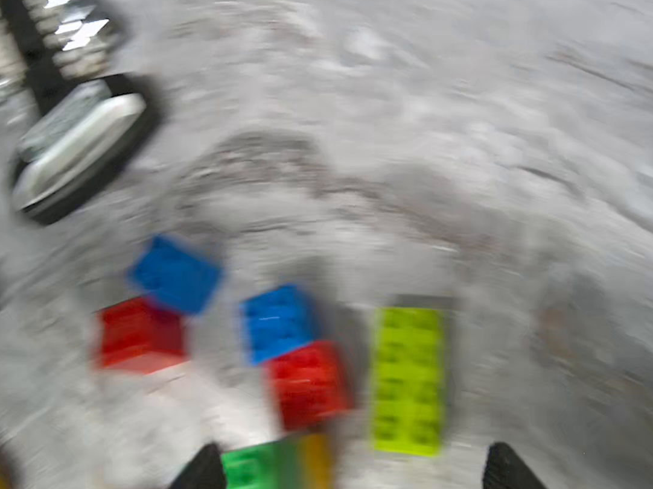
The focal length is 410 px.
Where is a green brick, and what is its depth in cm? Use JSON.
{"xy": [408, 348], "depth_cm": 20.3}
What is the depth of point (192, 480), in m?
0.081
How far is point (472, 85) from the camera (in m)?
0.269
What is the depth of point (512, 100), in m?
0.258
